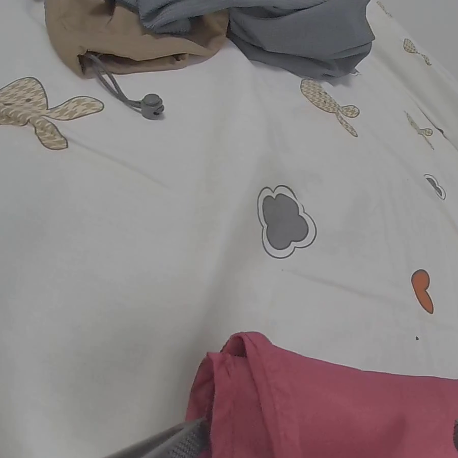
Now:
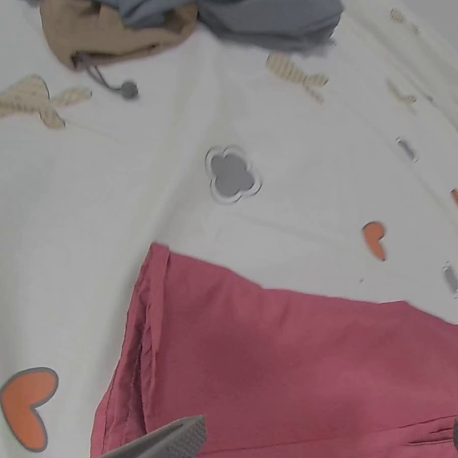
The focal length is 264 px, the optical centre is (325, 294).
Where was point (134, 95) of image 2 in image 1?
[158, 113]
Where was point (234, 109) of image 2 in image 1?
[276, 140]
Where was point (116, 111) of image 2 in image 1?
[135, 131]
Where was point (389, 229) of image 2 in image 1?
[432, 277]
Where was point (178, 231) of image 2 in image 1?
[230, 297]
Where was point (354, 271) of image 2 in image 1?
[410, 329]
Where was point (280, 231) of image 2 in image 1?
[339, 290]
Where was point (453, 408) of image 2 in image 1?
out of view
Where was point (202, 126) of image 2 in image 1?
[244, 159]
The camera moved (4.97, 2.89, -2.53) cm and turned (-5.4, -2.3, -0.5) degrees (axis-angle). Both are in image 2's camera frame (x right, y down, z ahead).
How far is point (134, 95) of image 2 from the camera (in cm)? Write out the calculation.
Match in image 1: (158, 113)
Lens distortion: too large to triangulate
Depth by eye ~ 14.0 cm
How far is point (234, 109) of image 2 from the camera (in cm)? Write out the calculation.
Match in image 1: (276, 140)
Lens distortion: too large to triangulate
Depth by eye ~ 19.0 cm
